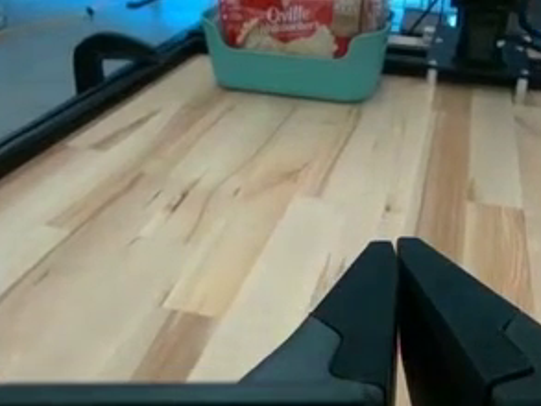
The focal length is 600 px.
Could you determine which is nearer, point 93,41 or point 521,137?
point 521,137

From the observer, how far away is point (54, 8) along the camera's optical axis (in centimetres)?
448.7

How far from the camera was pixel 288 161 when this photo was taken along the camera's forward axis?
0.52 metres

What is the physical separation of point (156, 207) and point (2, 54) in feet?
12.21

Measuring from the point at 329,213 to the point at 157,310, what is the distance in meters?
0.15

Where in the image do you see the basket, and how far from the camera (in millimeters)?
(292, 59), 624 millimeters

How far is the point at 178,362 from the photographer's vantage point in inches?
12.64

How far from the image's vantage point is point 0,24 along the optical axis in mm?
4187

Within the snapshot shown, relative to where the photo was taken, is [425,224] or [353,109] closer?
[425,224]

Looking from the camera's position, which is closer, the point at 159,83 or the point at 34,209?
the point at 34,209

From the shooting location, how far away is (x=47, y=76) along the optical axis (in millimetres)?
3354

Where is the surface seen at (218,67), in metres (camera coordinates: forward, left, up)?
(0.659, 0.055, 0.150)

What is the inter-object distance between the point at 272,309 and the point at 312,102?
33.5cm

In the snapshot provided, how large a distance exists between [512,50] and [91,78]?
50.8 centimetres

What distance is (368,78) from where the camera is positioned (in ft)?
2.07

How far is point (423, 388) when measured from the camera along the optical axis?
0.279 feet

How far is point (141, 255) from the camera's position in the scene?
15.96 inches

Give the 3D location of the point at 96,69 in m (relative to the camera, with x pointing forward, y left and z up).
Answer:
(0.713, 0.200, 0.157)
